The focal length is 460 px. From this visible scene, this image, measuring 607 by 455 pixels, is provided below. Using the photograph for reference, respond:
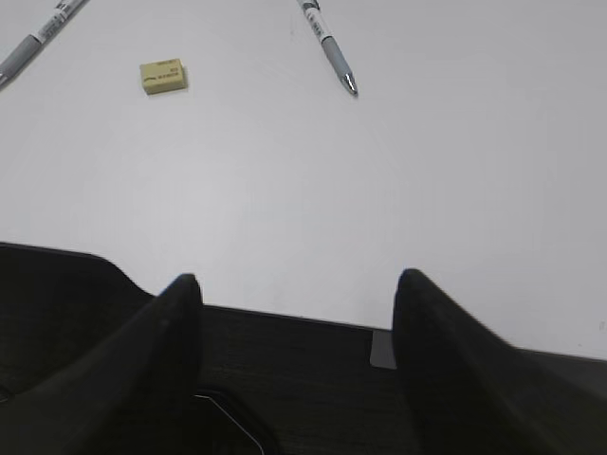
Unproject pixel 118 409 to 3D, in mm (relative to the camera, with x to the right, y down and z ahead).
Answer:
(-27, 29, 67)

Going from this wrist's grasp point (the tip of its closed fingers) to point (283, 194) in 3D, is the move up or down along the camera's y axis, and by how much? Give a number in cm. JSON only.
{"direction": "up", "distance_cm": 3.7}

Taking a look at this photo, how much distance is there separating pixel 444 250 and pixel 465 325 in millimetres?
249

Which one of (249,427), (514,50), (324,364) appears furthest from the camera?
(324,364)

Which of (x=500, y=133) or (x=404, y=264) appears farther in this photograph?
(x=500, y=133)

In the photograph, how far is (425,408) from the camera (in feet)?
0.325

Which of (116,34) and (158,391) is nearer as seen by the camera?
(158,391)

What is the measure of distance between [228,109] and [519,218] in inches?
9.22

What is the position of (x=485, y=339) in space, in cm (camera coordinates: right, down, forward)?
(3.3, 2.4, 8.6)

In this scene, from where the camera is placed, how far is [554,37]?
0.394 metres

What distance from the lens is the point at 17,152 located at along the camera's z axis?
1.168 feet

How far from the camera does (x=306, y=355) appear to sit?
3.382 feet

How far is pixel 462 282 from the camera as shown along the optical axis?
12.69 inches

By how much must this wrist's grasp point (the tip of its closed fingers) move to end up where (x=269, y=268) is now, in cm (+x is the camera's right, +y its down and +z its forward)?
(-2.4, 1.6, 20.5)

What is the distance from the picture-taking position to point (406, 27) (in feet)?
1.303

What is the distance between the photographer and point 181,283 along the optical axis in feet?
0.357

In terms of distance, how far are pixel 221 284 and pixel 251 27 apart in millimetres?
220

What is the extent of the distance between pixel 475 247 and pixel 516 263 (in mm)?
29

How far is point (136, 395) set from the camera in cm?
7.5

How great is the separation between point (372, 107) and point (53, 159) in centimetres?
24.7

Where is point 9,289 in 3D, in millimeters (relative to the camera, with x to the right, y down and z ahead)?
(-679, 183, 1076)

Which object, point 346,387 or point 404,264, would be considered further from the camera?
point 346,387

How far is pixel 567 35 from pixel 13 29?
46.5 centimetres

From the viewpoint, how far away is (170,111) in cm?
36.8

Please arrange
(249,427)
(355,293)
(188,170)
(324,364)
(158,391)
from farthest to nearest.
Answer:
(324,364) → (249,427) → (188,170) → (355,293) → (158,391)

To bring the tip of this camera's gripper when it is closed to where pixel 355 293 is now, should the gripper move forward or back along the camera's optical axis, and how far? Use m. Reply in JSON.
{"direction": "forward", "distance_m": 0.199}

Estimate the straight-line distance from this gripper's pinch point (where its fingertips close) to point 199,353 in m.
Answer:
0.028
